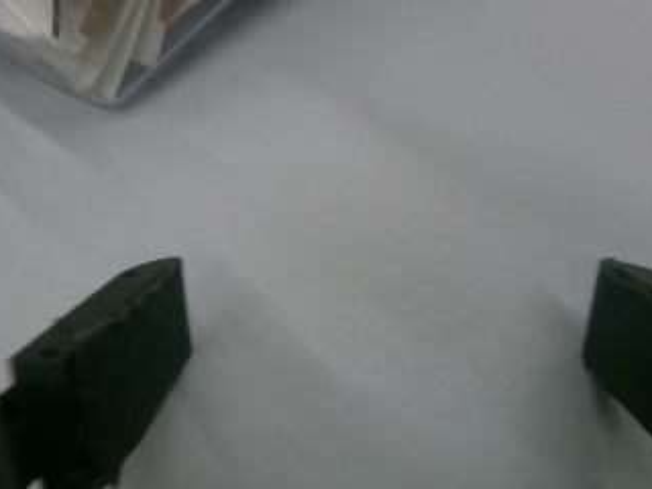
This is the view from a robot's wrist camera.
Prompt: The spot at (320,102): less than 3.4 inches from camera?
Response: No

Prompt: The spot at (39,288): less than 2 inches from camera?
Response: No

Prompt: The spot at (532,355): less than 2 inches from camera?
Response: No

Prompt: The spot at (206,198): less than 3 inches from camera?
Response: No

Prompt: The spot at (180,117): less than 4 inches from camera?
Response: No

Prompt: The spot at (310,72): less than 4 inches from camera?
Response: No

